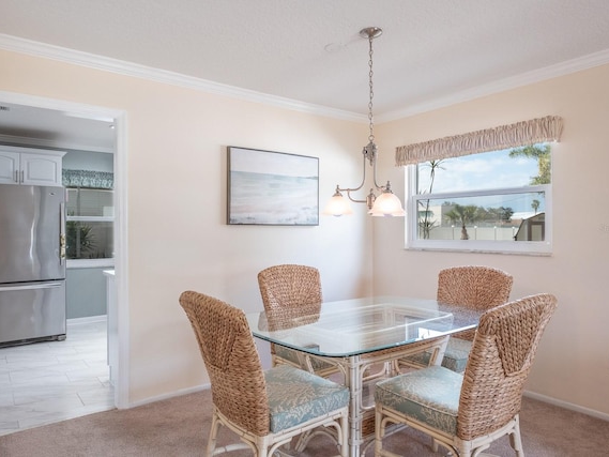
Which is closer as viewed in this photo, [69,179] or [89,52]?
[89,52]

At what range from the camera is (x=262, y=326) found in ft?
7.72

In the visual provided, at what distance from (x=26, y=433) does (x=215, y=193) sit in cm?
197

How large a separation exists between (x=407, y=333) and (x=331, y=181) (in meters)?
2.16

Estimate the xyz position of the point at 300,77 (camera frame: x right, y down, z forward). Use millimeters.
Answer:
(-33, -1115, 3232)

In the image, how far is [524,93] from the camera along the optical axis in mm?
3249

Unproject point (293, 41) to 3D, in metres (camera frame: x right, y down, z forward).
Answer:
(-0.06, -1.11, 2.60)

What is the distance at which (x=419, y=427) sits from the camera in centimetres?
194

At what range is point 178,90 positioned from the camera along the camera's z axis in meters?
3.21

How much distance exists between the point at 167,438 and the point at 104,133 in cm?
377

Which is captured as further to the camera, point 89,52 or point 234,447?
point 89,52

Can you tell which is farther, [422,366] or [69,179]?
[69,179]

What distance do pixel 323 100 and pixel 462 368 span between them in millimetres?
2410

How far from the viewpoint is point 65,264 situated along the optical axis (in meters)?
5.09

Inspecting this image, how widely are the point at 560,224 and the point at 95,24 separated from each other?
3196mm

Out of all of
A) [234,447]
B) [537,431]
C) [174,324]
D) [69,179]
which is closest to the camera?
[234,447]

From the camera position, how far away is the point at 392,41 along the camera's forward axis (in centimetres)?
260

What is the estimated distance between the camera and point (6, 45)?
2.55m

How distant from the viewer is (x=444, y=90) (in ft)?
11.7

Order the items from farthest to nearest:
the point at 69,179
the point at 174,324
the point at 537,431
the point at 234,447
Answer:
the point at 69,179
the point at 174,324
the point at 537,431
the point at 234,447

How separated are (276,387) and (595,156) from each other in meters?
2.52

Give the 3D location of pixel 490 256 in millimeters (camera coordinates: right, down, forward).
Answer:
(1468, 219, 3479)

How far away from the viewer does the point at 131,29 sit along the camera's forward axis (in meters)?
2.44
